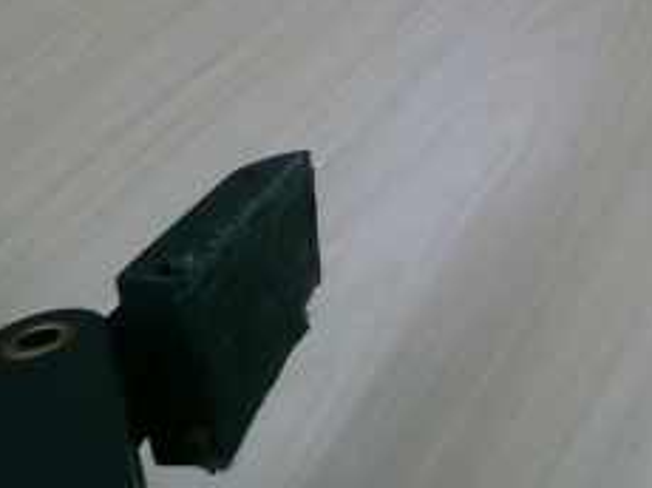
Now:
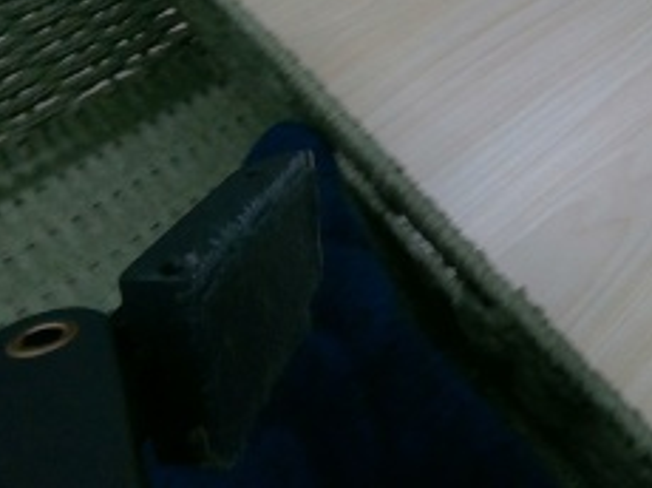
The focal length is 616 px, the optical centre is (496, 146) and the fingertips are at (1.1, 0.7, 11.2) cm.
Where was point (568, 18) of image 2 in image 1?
[257, 79]
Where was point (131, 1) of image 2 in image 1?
out of view
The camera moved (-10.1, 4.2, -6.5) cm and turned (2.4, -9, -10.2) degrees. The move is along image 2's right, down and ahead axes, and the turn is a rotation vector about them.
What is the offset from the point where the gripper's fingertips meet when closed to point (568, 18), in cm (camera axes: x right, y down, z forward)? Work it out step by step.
Same point in image 1: (257, 79)
Lens distortion: small
Corrected for the turn = (257, 79) rotated by (-2.4, 9, 10.2) degrees = (375, 76)
Shift in x = 375 - 568 = -193 px
Pixels from centre = 375 - 496 = -121 px
Depth = (focal length · move right - pixels from centre · move ahead) / shift = (616 · (-10.1) - (-121) · (-6.5)) / (-193) = (-6221.6 - 786.5) / (-193) = -7008.1 / (-193) = 36.3 cm
Right of the camera = (x - centre x) · depth / focal length = (568 - 496) · 36.3 / 616 = 4.2 cm
Down from the camera = (y - centre y) · depth / focal length = (18 - 146) · 36.3 / 616 = -7.5 cm
From the fingertips = (right, down, depth) - fingertips = (4.2, -7.5, 36.3) - (1.1, 0.7, 11.2) = (3.1, -8.2, 25.1) cm
Between the fingers? no
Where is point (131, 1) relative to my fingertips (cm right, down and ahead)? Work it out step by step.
Same point in image 1: out of view, so can't triangulate
Depth by eye ≈ 29.2 cm
Right of the camera = (x - centre x) · depth / focal length = (131 - 496) · 29.2 / 616 = -17.3 cm
Down from the camera = (y - centre y) · depth / focal length = (1 - 146) · 29.2 / 616 = -6.9 cm
From the fingertips = (right, down, depth) - fingertips = (-17.3, -6.9, 29.2) - (1.1, 0.7, 11.2) = (-18.4, -7.6, 18.0) cm
Between the fingers? no
